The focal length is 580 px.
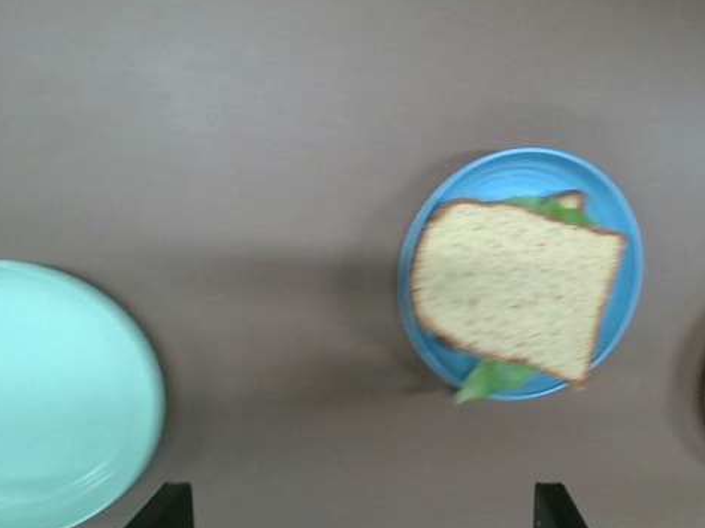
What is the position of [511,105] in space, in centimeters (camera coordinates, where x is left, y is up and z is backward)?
(-12.3, 12.3, -43.9)

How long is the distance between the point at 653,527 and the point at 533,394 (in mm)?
219

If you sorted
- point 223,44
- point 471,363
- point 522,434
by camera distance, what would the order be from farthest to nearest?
point 522,434
point 471,363
point 223,44

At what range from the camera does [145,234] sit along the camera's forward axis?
418mm

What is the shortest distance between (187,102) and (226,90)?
2.7 cm

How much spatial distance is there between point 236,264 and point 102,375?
0.122 metres

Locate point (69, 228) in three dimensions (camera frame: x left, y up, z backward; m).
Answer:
(0.192, 0.024, -0.410)

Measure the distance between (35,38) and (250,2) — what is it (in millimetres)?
138

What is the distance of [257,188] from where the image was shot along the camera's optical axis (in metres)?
0.423

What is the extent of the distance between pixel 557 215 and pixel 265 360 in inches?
9.82

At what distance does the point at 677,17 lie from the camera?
44.5 centimetres

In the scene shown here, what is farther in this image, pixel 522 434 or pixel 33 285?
pixel 522 434

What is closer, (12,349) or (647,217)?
(12,349)

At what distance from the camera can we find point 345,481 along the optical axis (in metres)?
0.473

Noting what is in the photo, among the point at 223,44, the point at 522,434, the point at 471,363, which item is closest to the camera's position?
the point at 223,44

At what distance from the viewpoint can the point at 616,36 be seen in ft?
1.447

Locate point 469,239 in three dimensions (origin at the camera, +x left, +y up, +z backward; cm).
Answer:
(-8.5, 1.8, -41.1)

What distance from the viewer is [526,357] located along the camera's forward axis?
401 mm

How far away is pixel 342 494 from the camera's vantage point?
47.5 cm

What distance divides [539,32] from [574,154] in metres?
0.098

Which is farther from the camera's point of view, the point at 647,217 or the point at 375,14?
the point at 647,217

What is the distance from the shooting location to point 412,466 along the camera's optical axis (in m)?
0.480

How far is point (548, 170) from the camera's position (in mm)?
444
